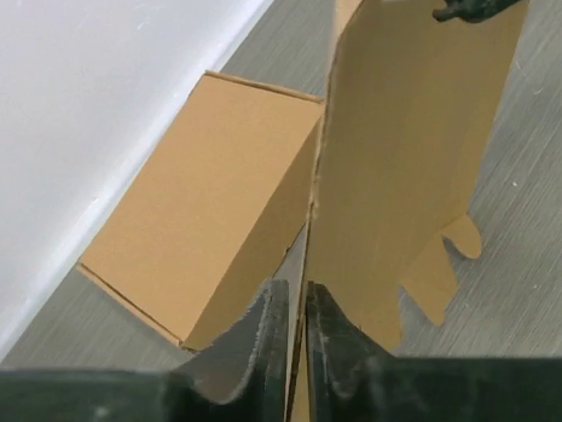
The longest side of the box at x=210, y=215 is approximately 26.0 cm.
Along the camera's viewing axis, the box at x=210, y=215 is 44.9 cm out.
